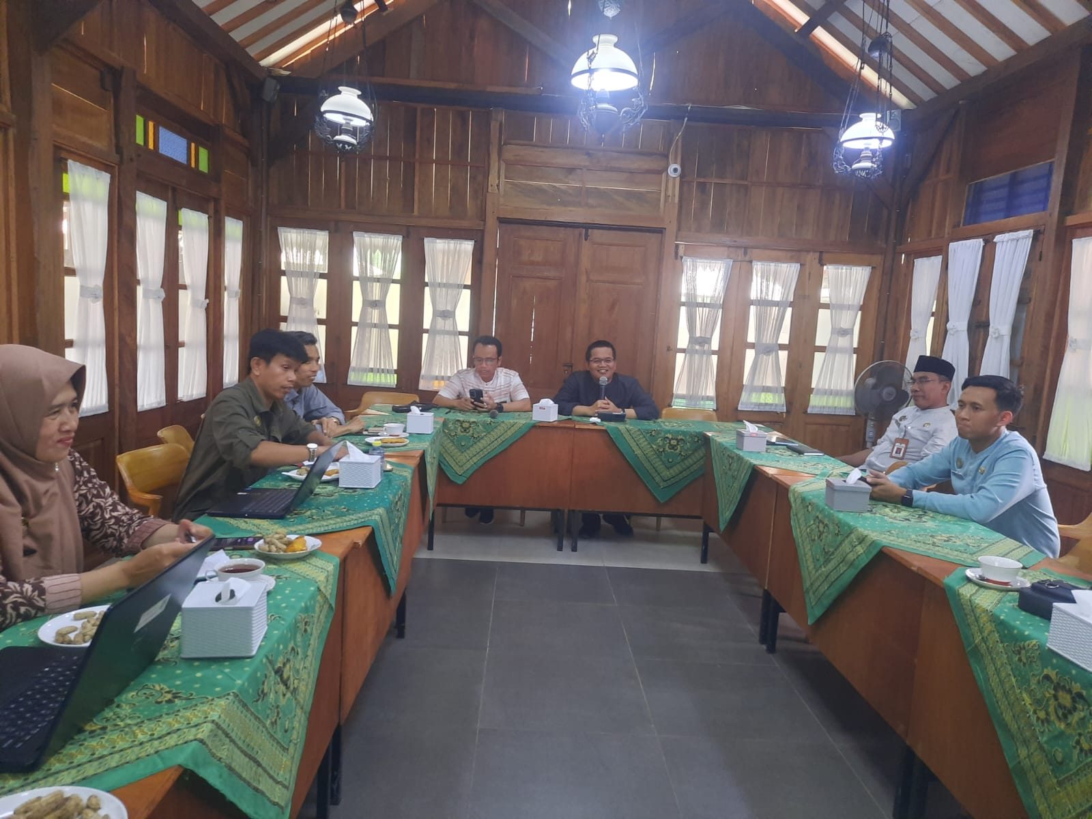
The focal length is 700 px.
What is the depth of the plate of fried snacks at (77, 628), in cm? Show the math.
Edge pixels: (37, 632), (102, 618)
True size ≈ 12.9 cm
Apparent size = √((102 - 37)² + (632 - 618)²) = 66 px
Depth = focal length × true size / apparent size = 700 × 12.9 / 66 = 136.8 cm
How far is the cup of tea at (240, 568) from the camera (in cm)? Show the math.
Edge pixels: (216, 570), (264, 569)
True size ≈ 10.8 cm
Apparent size = √((264 - 216)² + (570 - 569)²) = 48 px
Depth = focal length × true size / apparent size = 700 × 10.8 / 48 = 157.5 cm
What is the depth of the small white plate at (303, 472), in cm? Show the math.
Edge pixels: (281, 474), (338, 469)
True size ≈ 22.8 cm
Apparent size = √((338 - 281)² + (474 - 469)²) = 57 px
Depth = focal length × true size / apparent size = 700 × 22.8 / 57 = 280.0 cm
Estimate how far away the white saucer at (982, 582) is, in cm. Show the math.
Edge pixels: (964, 574), (1029, 586)
True size ≈ 18.4 cm
Apparent size = √((1029 - 964)² + (586 - 574)²) = 66 px
Depth = focal length × true size / apparent size = 700 × 18.4 / 66 = 195.2 cm
